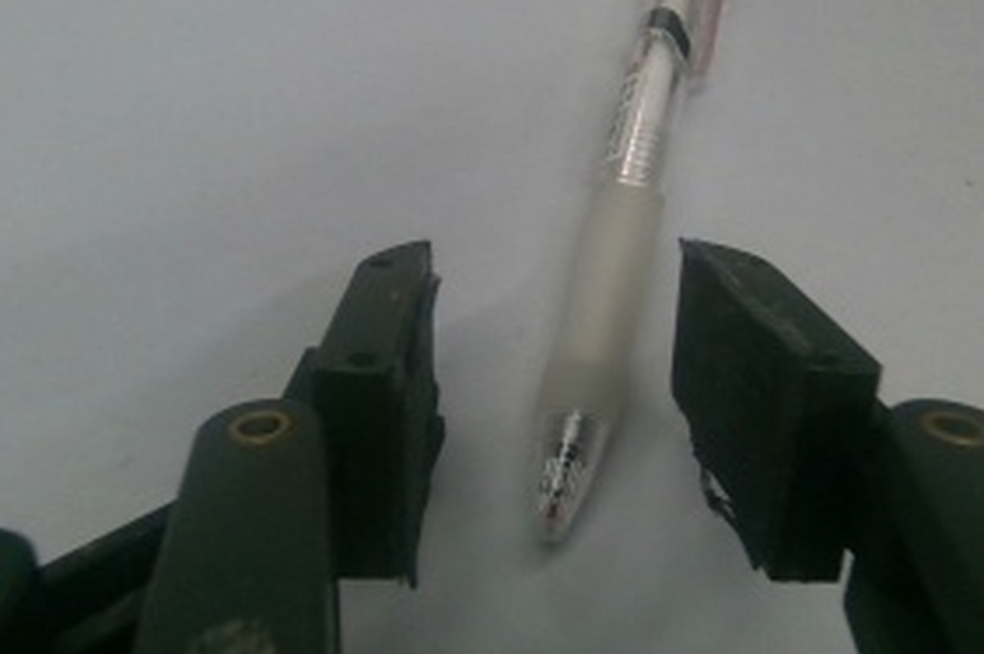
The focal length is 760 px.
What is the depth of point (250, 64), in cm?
13.9
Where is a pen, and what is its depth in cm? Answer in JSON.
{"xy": [586, 379], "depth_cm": 10.8}
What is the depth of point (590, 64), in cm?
14.5
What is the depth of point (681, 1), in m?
0.14
